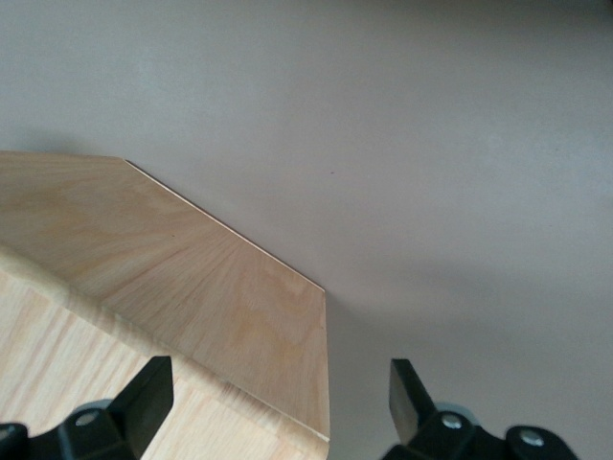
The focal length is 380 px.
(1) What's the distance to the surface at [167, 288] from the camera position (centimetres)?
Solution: approx. 27.0 cm
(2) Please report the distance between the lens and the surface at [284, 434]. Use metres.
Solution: approx. 0.224 m
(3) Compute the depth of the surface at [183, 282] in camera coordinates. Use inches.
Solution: approx. 11.5 in
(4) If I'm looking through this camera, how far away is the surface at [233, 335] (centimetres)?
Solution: approx. 26.5 cm
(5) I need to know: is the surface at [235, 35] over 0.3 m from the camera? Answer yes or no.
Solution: yes
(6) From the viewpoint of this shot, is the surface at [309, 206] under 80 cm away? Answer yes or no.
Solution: yes
